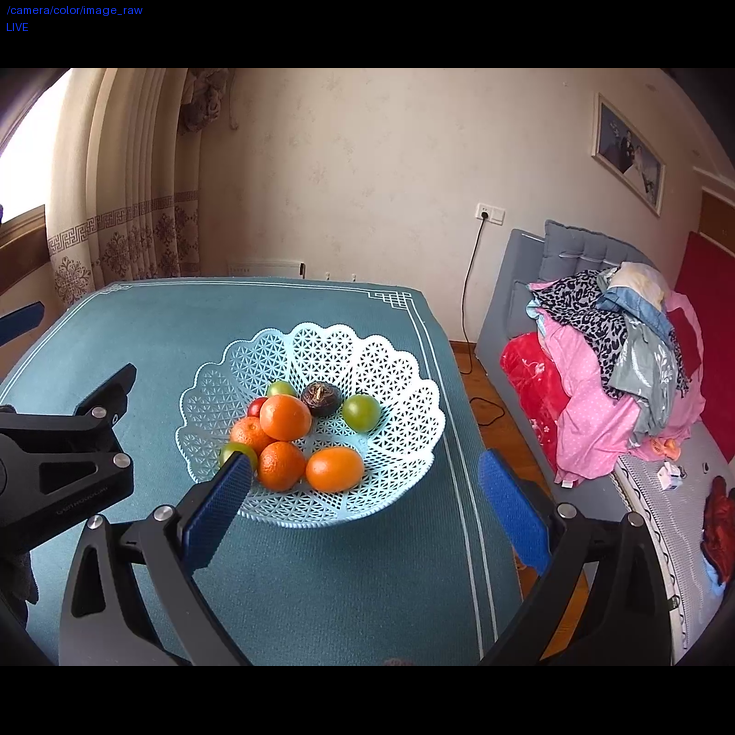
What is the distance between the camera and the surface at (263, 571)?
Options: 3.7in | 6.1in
6.1in
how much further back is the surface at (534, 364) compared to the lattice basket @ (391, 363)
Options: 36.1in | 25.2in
36.1in
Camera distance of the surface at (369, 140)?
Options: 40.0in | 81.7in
40.0in
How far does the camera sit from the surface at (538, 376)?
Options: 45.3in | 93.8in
45.3in
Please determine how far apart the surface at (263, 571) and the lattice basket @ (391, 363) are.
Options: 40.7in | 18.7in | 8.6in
8.6in
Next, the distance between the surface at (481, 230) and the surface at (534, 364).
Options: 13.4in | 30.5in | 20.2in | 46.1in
30.5in
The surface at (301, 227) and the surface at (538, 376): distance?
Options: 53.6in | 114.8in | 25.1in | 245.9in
53.6in
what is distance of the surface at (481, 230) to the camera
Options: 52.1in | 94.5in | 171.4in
52.1in
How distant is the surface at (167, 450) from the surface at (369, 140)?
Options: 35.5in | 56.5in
56.5in
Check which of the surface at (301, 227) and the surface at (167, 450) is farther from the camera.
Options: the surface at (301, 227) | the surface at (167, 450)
the surface at (301, 227)
